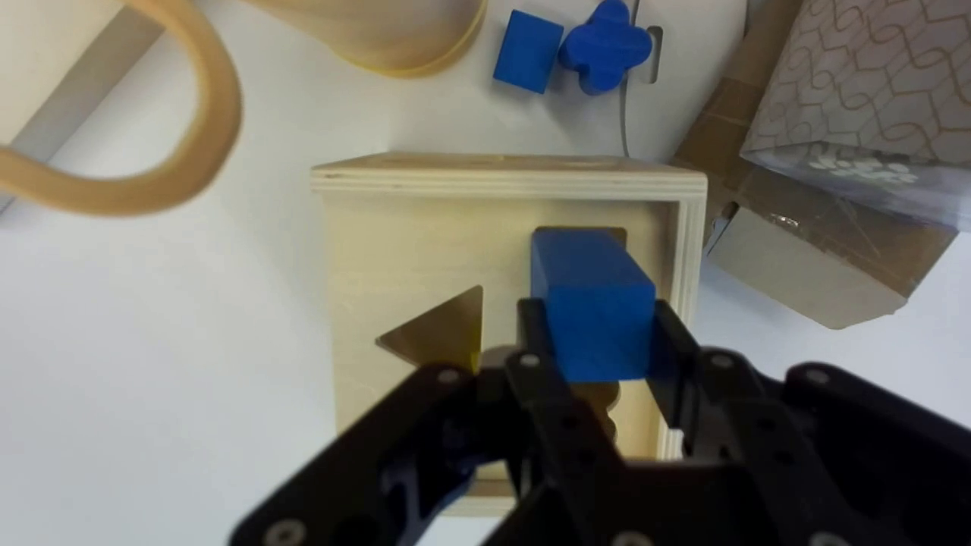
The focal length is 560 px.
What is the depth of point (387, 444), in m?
0.098
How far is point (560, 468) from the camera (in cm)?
8.6
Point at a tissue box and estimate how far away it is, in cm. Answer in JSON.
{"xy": [873, 83], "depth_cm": 19.7}
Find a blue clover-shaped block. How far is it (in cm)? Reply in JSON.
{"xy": [607, 45], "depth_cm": 27.8}
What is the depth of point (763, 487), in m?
0.080
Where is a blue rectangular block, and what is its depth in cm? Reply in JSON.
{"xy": [586, 262], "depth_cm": 17.0}
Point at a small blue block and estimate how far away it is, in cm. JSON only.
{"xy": [529, 52], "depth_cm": 29.8}
